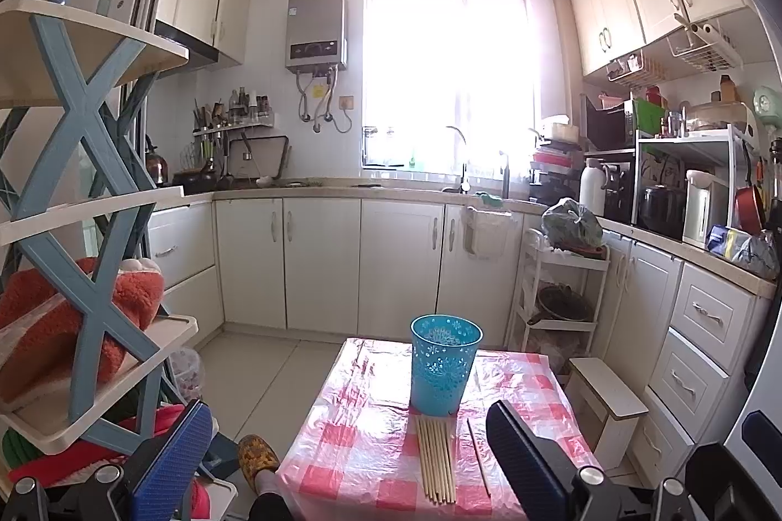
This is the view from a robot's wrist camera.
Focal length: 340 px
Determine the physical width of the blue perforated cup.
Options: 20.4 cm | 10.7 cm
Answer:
10.7 cm
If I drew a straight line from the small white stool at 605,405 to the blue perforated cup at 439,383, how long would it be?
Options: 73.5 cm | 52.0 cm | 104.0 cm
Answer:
73.5 cm
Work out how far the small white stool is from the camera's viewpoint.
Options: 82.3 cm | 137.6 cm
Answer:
82.3 cm
